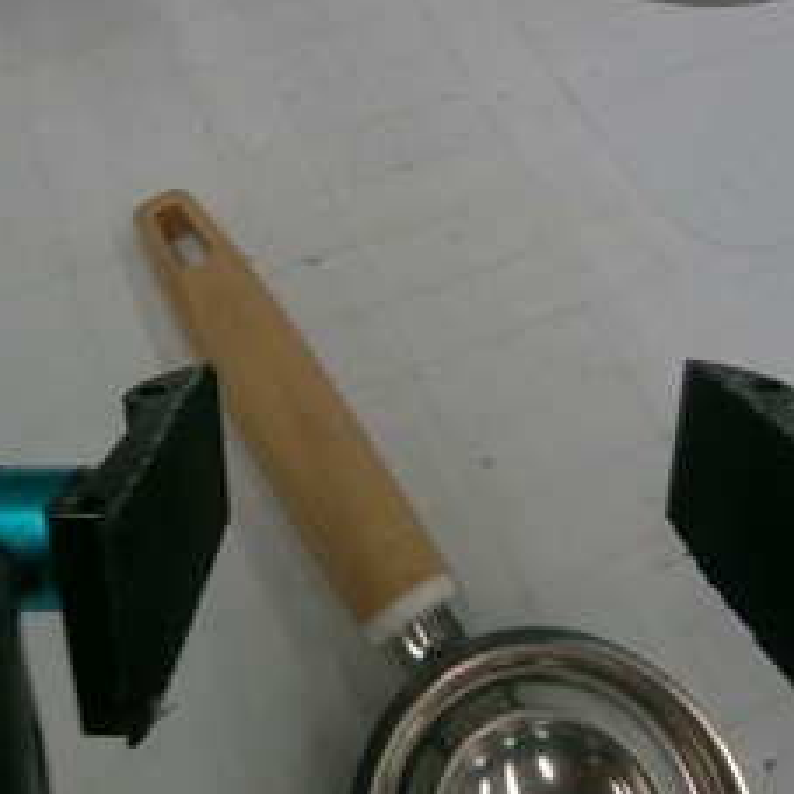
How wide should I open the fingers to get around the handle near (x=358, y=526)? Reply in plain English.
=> Approximately 0.8 inches.
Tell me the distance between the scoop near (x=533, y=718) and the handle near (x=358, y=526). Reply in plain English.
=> Around 1.9 inches.
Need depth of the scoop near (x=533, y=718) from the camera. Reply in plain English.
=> The scoop near (x=533, y=718) sits about 5.6 inches away.
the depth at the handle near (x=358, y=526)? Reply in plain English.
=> Roughly 5.8 inches.
